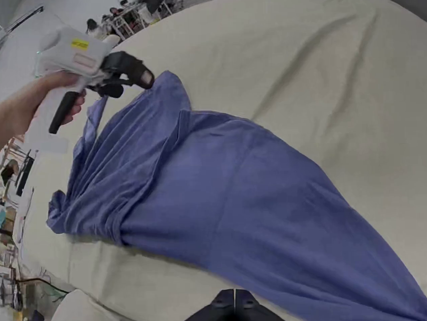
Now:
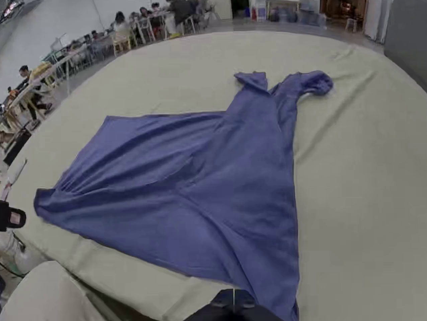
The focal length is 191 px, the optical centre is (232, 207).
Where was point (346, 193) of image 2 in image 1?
[393, 154]
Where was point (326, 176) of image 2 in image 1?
[367, 135]
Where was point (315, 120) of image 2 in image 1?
[335, 69]
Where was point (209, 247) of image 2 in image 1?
[244, 252]
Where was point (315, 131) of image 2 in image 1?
[338, 82]
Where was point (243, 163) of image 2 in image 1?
[264, 136]
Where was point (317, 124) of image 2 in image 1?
[338, 73]
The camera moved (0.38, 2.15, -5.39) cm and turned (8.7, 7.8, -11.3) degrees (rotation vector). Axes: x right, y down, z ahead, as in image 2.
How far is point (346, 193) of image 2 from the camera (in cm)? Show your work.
Same point in image 1: (393, 154)
Lens distortion: too large to triangulate
Depth ≈ 25.0 cm
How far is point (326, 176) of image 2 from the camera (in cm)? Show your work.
Same point in image 1: (367, 135)
Lens distortion: too large to triangulate
Depth ≈ 26.7 cm
